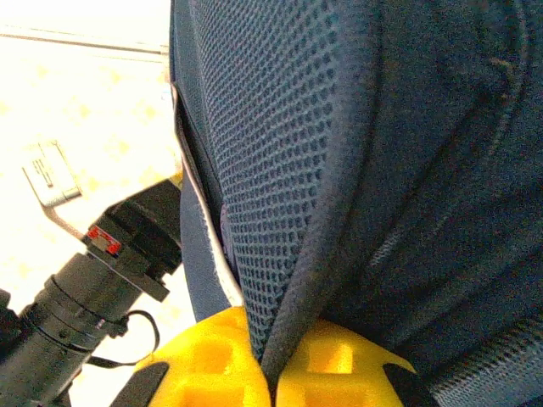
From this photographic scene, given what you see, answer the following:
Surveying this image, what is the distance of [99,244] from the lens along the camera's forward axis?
0.219 m

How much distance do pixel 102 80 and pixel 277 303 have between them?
0.734 m

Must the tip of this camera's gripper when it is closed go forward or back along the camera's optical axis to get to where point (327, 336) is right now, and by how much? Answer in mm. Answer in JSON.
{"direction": "back", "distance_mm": 20}

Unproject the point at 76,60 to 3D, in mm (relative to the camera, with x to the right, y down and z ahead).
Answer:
(-382, -270, 632)

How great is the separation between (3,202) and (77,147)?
152mm

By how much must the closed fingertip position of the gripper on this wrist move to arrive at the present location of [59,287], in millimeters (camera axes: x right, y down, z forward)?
(-147, 24, 131)

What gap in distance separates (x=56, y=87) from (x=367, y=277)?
2.396ft

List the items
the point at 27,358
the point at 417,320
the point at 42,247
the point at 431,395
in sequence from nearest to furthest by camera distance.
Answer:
the point at 431,395 < the point at 417,320 < the point at 27,358 < the point at 42,247

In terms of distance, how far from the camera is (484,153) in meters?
0.068

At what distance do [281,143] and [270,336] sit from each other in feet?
0.125

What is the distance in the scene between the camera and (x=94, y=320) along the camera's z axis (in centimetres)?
22.6

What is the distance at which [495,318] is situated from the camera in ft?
0.255

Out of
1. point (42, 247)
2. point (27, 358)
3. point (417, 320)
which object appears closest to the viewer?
point (417, 320)

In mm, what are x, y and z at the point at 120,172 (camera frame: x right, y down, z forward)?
(-311, -57, 664)

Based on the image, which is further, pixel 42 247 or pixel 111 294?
pixel 42 247

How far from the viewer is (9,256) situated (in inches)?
22.20

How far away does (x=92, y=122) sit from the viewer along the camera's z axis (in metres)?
0.644

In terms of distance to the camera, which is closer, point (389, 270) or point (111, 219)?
point (389, 270)

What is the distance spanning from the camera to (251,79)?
0.231 ft

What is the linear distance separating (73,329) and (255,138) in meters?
0.221

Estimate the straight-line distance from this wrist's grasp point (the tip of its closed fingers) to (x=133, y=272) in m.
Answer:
0.165

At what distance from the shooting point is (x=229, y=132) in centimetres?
7.8

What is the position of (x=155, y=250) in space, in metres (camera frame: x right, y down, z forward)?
(-0.088, 0.037, 0.243)

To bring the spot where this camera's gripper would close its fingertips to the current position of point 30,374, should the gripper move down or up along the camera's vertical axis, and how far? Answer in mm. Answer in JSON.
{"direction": "down", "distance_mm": 75}

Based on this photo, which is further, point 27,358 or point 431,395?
point 27,358

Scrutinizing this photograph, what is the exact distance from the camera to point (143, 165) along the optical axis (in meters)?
0.689

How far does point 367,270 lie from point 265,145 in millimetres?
35
